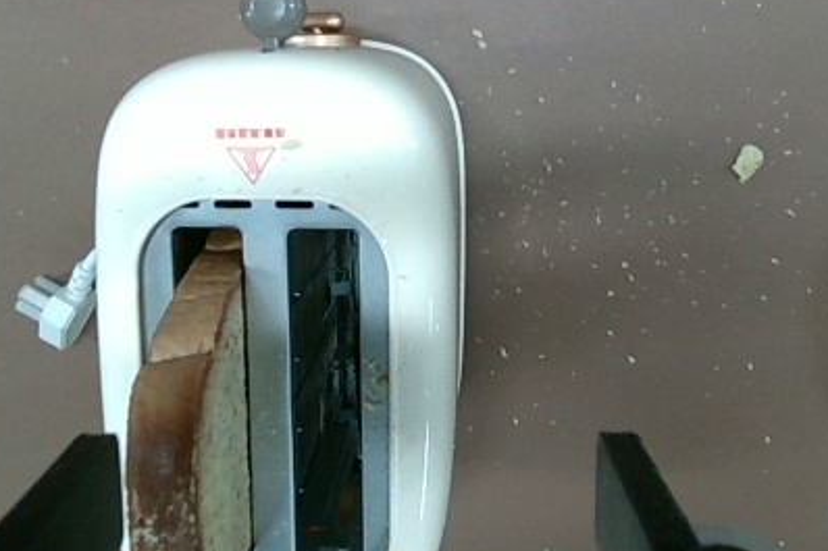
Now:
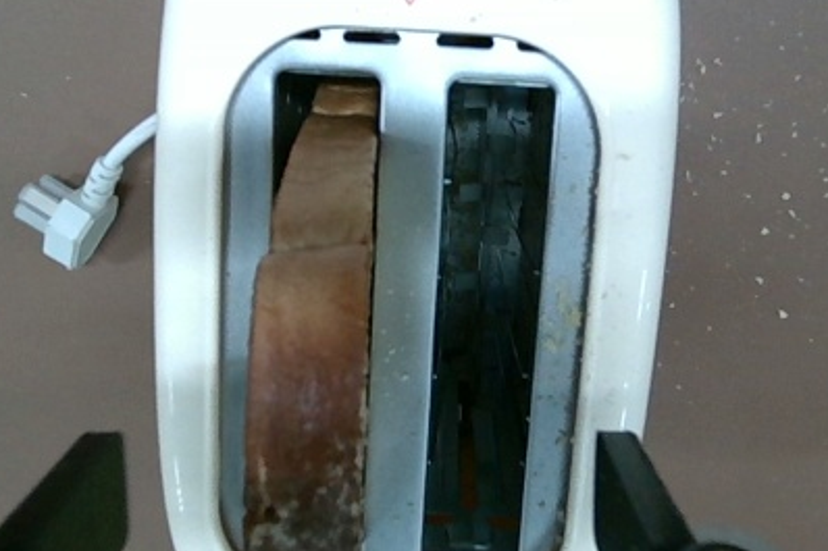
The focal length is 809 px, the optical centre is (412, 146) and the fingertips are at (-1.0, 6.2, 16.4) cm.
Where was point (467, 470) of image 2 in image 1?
[346, 497]
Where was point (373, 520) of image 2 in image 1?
[260, 533]
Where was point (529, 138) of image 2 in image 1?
[347, 262]
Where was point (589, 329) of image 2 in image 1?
[392, 393]
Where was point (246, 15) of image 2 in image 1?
[148, 195]
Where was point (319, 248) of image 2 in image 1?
[177, 359]
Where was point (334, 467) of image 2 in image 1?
[177, 493]
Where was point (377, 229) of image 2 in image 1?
[237, 335]
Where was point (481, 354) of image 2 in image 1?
[336, 413]
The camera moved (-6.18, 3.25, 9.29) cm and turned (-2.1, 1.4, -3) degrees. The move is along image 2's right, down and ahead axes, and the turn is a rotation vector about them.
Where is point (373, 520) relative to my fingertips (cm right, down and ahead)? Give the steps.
Match in image 1: (260, 533)
Lens distortion: small
Without the rotation = (260, 533) rotated by (2.1, -1.4, 3) degrees = (223, 490)
Parallax in x = 223 - 373 = -150 px
Pixels from centre = 223 - 412 = -189 px
Depth = (focal length * move right - pixels from centre * move ahead) / parallax = (809 * (-6.18) - (-189) * 9.29) / (-150) = (-4999.62 - (-1755.81)) / (-150) = -3243.81 / (-150) = 21.6 cm
Right of the camera = (x - centre x) * depth / focal length = (373 - 412) * 21.6 / 809 = -1.0 cm
Down from the camera = (y - centre y) * depth / focal length = (520 - 146) * 21.6 / 809 = 10.0 cm
Offset = (right, down, depth) - fingertips = (-1.0, 10.0, 21.6) - (-1.0, 6.2, 16.4) = (0.0, 3.8, 5.2) cm
Is that point where the fingertips would close? no
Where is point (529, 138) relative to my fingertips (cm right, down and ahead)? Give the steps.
Match in image 1: (347, 262)
Lens distortion: small
Without the rotation = (347, 262) rotated by (2.1, -1.4, 3) degrees = (322, 228)
Parallax in x = 322 - 529 = -207 px
Pixels from centre = 322 - 412 = -90 px
Depth = (focal length * move right - pixels from centre * move ahead) / parallax = (809 * (-6.18) - (-90) * 9.29) / (-207) = (-4999.62 - (-836.1)) / (-207) = -4163.52 / (-207) = 20.1 cm
Right of the camera = (x - centre x) * depth / focal length = (529 - 412) * 20.1 / 809 = 2.9 cm
Down from the camera = (y - centre y) * depth / focal length = (138 - 146) * 20.1 / 809 = -0.2 cm
Offset = (right, down, depth) - fingertips = (2.9, -0.2, 20.1) - (-1.0, 6.2, 16.4) = (3.9, -6.4, 3.7) cm
Is that point where the fingertips would close? no
